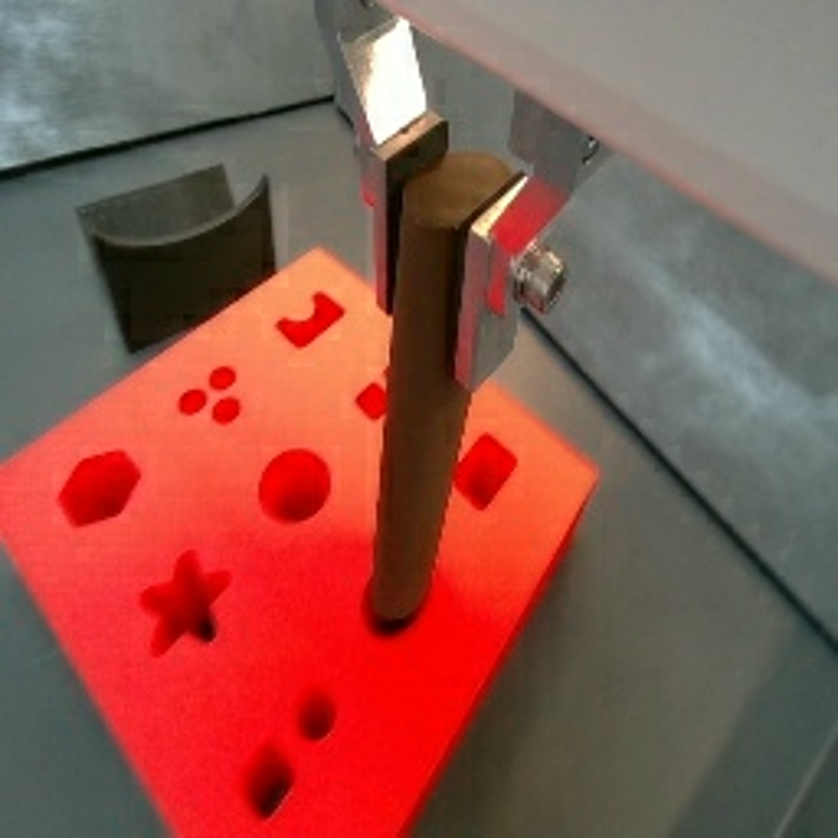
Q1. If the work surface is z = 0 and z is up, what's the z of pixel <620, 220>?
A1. 6.3 cm

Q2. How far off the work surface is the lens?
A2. 26.2 cm

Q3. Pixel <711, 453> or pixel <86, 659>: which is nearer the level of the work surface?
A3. pixel <711, 453>

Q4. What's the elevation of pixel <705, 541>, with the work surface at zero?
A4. 0.0 cm

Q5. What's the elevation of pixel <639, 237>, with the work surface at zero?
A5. 6.3 cm

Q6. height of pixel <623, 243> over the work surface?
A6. 5.6 cm

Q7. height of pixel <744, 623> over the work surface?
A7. 0.0 cm

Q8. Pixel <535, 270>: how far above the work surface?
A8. 19.9 cm

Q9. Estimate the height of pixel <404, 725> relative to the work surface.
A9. 4.8 cm

